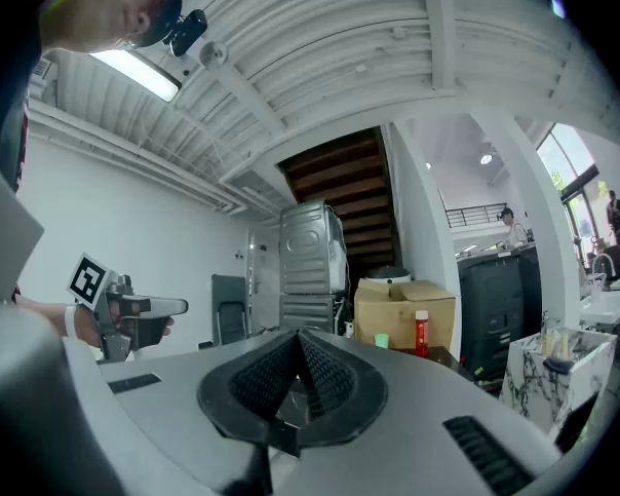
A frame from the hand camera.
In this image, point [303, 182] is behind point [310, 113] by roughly 0.71 m.
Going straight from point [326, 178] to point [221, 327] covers 2.50 m.
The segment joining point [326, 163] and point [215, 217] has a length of 1.94 m.
